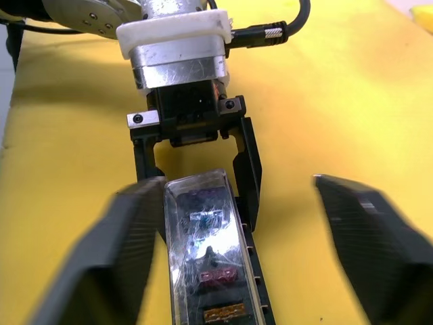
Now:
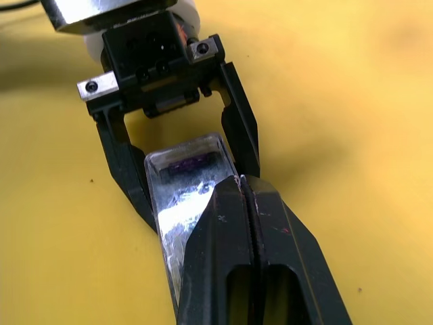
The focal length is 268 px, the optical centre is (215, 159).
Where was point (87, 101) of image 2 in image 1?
[131, 129]
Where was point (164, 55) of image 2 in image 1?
[200, 106]
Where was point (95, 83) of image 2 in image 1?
[141, 116]
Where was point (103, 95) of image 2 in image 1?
[145, 126]
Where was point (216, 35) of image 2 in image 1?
[242, 96]
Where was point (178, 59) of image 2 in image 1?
[210, 111]
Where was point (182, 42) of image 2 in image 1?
[215, 98]
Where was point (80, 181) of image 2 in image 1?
[107, 190]
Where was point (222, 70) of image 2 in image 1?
[242, 122]
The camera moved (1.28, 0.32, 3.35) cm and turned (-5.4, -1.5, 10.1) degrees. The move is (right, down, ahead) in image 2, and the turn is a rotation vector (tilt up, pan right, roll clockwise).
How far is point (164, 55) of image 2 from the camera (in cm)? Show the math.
Match in image 1: (200, 106)
Lens distortion: small
Corrected for the turn = (200, 106) rotated by (5.4, 1.5, -10.1) degrees = (195, 82)
Disparity in x = 195 - 164 = 31 px
Pixels from centre = 195 - 215 = -20 px
Depth = (focal length * move right - pixels from centre * move ahead) / disparity = (268 * 1.28 - (-20) * 3.35) / 31 = (343.04 - (-67)) / 31 = 410.04 / 31 = 13.2 cm
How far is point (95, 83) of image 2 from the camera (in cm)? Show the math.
Match in image 1: (141, 116)
Lens distortion: small
Corrected for the turn = (141, 116) rotated by (5.4, 1.5, -10.1) degrees = (139, 103)
Disparity in x = 139 - 95 = 44 px
Pixels from centre = 139 - 215 = -76 px
Depth = (focal length * move right - pixels from centre * move ahead) / disparity = (268 * 1.28 - (-76) * 3.35) / 44 = (343.04 - (-254.6)) / 44 = 597.64 / 44 = 13.6 cm
